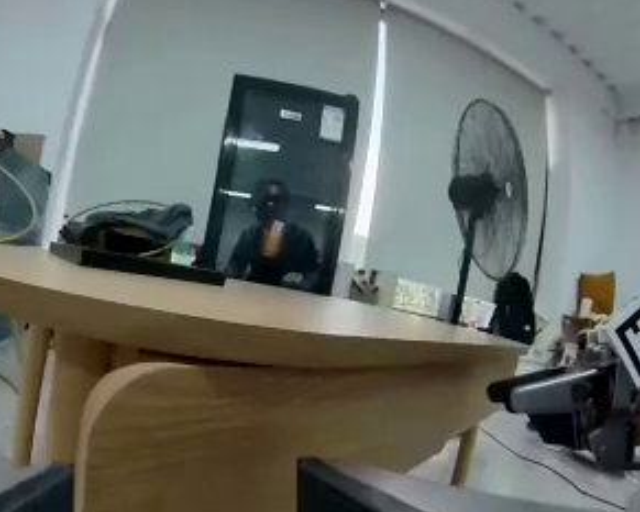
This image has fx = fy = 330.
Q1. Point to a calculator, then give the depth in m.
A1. calculator not visible

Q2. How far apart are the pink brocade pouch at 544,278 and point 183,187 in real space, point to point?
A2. not visible

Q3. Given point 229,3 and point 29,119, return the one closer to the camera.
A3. point 29,119

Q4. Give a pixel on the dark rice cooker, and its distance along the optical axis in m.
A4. no dark rice cooker visible

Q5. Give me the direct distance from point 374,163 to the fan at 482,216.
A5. 0.81 m

